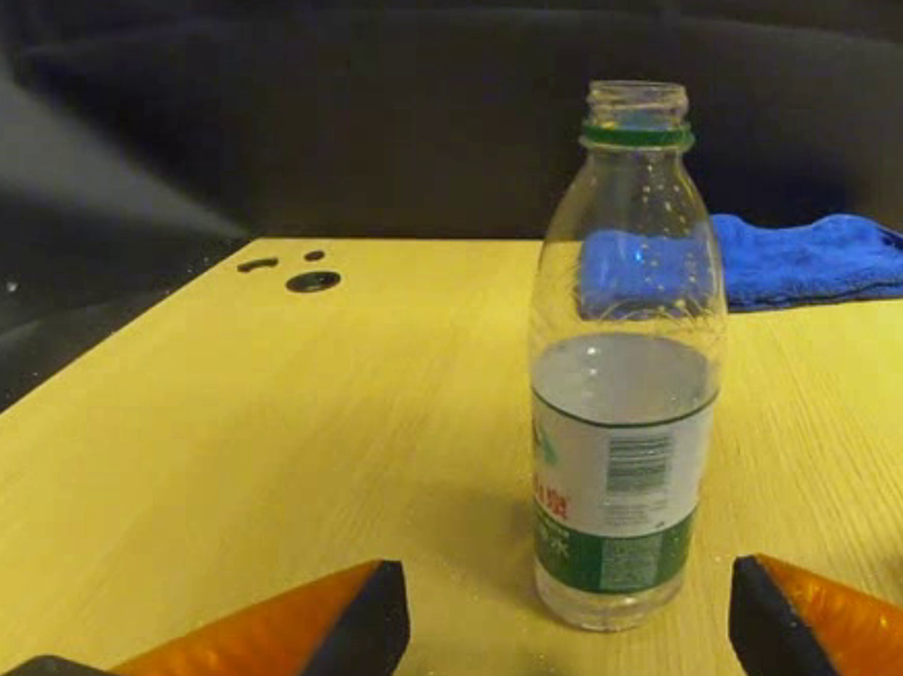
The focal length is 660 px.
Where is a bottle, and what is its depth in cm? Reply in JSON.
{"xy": [625, 295], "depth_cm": 17.7}
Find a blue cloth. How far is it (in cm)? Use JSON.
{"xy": [838, 260], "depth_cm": 55.6}
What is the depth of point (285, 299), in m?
0.558
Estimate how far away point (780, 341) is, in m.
0.470
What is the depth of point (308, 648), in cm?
10.1
